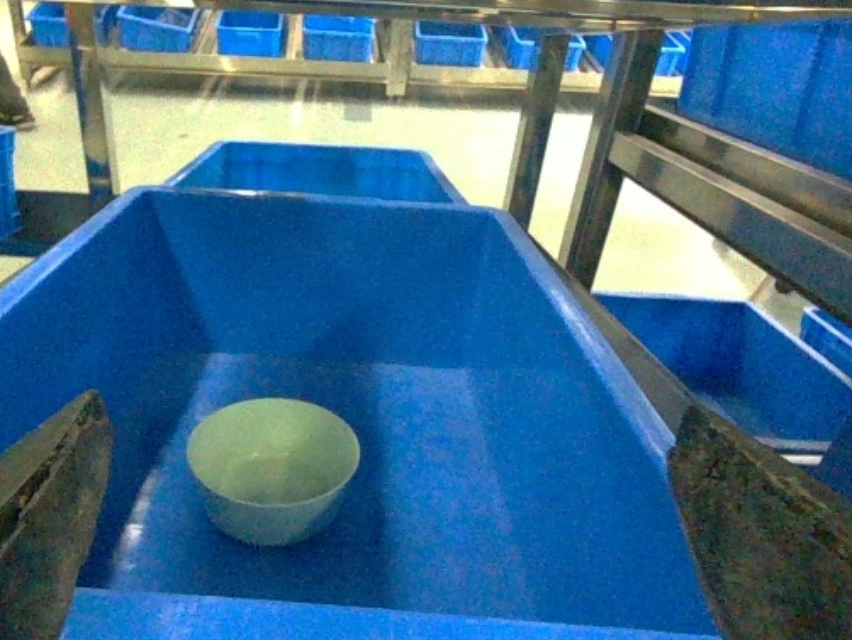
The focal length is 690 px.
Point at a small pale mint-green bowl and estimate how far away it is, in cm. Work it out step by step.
Location: (274, 462)
Endpoints: (194, 472), (353, 472)
Apparent size = 353 − 194 = 159 px
Physical size ≈ 10.9 cm
Distance from the camera = focal length × physical size ÷ apparent size = 690 × 10.9 ÷ 159 = 47.3 cm
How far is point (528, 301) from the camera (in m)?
0.49
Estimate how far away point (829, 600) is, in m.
0.07
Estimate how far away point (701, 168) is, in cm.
76.6
